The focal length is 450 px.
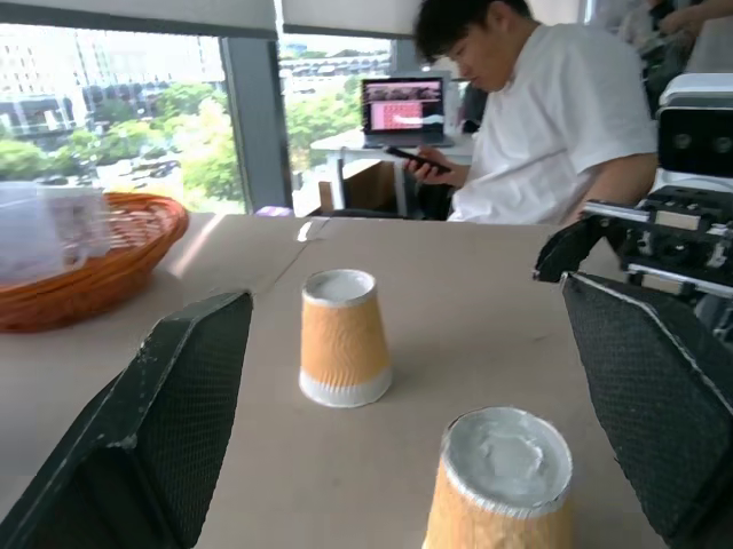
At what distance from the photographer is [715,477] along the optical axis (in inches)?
2.33

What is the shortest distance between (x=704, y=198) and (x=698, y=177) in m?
0.02

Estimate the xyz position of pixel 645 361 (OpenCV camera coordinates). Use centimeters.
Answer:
(4.5, 1.4, 7.2)

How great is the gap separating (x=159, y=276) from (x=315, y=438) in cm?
32.1

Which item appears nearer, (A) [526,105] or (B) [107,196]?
(B) [107,196]

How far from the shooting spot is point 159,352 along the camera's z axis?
2.68 inches

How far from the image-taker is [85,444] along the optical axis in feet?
0.18

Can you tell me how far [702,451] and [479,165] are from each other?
1.00 m

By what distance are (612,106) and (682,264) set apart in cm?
72.6

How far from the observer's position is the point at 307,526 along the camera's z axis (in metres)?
0.24

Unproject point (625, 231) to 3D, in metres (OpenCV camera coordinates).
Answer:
(0.135, -0.023, 0.232)

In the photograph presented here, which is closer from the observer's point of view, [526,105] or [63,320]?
[63,320]

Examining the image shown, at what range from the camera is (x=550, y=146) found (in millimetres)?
875

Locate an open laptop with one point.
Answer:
[402,109]

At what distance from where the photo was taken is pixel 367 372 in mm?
314

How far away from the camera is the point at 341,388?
312mm

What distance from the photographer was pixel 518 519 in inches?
6.25
